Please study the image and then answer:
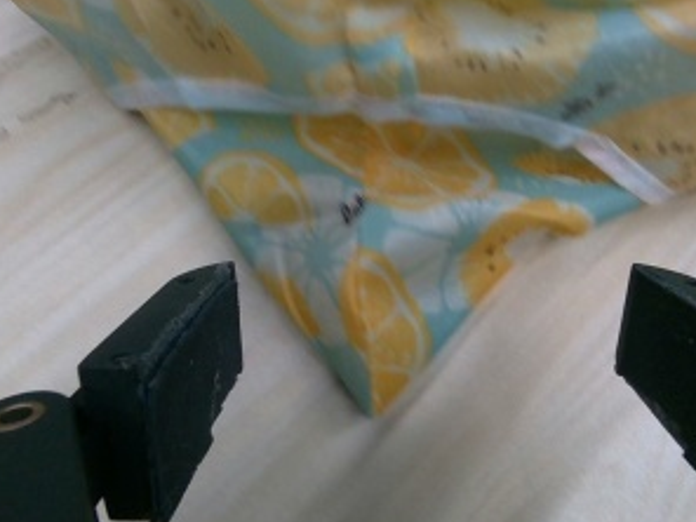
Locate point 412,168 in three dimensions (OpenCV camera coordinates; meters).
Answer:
(0.016, -0.023, 0.128)

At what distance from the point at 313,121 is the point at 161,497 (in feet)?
0.295

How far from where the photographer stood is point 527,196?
0.125m

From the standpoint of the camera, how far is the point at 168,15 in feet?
0.392

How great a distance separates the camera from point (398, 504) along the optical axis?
0.121 metres

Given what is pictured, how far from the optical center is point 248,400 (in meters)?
0.130

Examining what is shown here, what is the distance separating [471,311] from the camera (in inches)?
5.10

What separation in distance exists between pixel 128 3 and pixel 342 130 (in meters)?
0.056

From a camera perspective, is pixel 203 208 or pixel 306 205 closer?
pixel 306 205

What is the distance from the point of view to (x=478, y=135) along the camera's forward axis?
129mm

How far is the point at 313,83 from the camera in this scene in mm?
108

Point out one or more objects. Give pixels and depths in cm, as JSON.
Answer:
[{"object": "bag", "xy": [382, 367], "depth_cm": 11.4}]

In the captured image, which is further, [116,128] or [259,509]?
[116,128]

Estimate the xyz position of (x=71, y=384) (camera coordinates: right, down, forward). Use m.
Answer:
(-0.069, 0.031, 0.132)

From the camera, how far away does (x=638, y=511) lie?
119mm

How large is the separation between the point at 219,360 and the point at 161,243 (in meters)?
0.071
